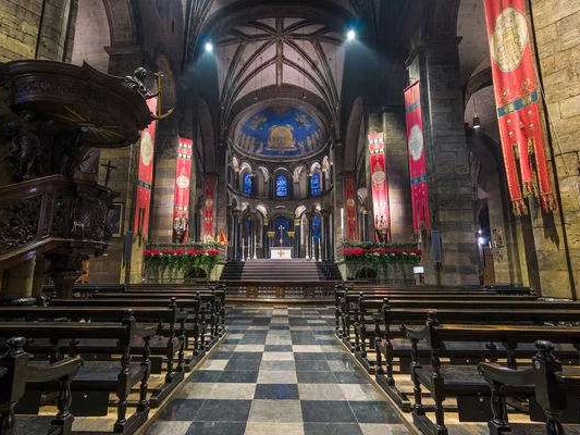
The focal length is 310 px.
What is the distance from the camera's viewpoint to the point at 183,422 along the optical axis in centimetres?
247

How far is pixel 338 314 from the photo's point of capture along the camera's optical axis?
604 centimetres

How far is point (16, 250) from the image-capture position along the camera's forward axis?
3.35 m

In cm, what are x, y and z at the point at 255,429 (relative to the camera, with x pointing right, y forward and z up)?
(-27, 239, -164)

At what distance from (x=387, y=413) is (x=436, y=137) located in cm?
843

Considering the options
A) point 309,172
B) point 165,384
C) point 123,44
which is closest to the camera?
point 165,384

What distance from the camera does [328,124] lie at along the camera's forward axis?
25.0m

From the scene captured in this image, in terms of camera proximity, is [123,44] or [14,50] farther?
[123,44]

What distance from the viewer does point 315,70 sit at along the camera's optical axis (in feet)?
73.7

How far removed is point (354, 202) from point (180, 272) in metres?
13.6

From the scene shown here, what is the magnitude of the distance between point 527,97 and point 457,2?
580 centimetres

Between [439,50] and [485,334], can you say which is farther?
[439,50]

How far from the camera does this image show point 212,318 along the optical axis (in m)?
4.99

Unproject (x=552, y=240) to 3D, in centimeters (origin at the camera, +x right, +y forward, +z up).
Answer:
(422, 518, -38)

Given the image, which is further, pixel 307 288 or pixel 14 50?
pixel 307 288

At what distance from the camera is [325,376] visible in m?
3.57

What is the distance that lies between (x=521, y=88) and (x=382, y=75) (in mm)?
10465

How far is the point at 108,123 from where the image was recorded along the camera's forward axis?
4741 mm

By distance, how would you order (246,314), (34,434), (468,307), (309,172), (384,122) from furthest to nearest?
(309,172) → (384,122) → (246,314) → (468,307) → (34,434)

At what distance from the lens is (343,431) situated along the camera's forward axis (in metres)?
2.40

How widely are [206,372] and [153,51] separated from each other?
37.1 ft

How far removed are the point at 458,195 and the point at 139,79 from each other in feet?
27.9

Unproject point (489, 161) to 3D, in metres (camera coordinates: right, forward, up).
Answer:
(10.47, 16.78, 2.96)
